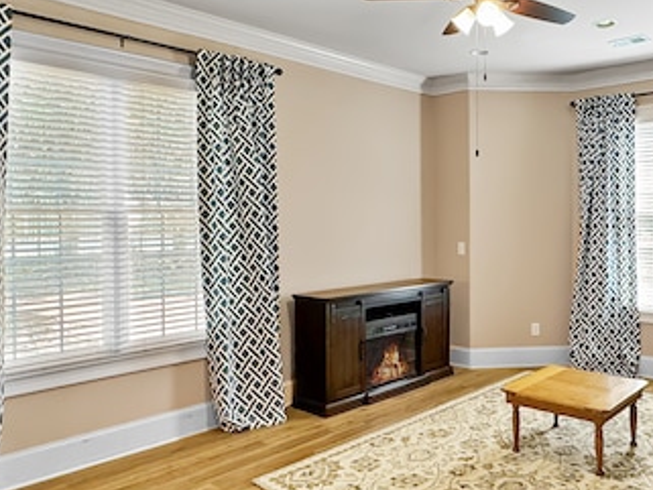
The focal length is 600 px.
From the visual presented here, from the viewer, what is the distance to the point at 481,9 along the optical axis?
3.19m

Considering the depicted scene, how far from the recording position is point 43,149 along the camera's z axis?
399cm

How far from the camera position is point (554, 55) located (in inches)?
203

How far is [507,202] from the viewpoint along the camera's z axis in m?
5.90

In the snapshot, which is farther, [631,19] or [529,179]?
[529,179]

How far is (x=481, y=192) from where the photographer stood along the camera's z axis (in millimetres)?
5903

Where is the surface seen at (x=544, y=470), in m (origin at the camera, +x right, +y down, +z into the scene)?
(1.27, 1.33, 3.23)

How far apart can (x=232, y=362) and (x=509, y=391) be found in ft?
6.69

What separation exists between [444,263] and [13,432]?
3.88m

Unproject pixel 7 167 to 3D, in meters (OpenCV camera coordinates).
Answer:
(-1.66, -0.37, 3.81)

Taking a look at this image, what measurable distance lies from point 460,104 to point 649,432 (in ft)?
12.0

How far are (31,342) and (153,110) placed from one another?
166 centimetres

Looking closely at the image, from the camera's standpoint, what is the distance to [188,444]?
13.9ft

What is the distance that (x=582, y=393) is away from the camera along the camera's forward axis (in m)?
3.36

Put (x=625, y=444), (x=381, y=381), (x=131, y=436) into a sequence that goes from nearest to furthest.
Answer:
(x=625, y=444) → (x=131, y=436) → (x=381, y=381)

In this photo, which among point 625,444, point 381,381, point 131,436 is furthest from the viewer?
point 381,381

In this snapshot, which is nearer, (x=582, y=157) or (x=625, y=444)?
(x=625, y=444)

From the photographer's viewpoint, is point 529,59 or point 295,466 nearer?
point 295,466

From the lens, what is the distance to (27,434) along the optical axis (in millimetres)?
3818

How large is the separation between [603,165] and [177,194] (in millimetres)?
3686

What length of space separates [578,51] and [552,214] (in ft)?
5.07

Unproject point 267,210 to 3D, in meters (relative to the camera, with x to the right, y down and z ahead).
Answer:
(-0.39, -0.23, 4.74)

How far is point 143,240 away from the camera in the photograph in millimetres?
4361
